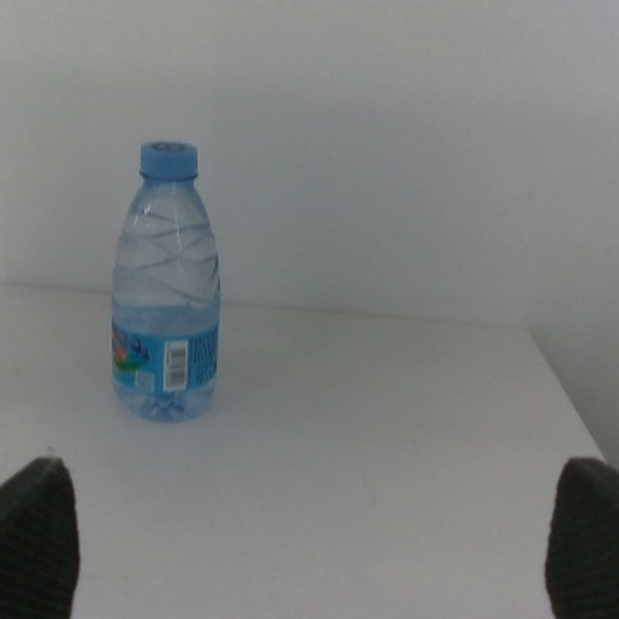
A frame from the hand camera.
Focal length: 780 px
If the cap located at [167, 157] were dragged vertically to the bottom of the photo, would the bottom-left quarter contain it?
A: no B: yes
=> B
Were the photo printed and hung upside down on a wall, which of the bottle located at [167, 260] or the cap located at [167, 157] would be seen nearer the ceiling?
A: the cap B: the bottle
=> B
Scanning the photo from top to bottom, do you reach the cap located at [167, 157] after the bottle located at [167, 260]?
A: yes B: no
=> B
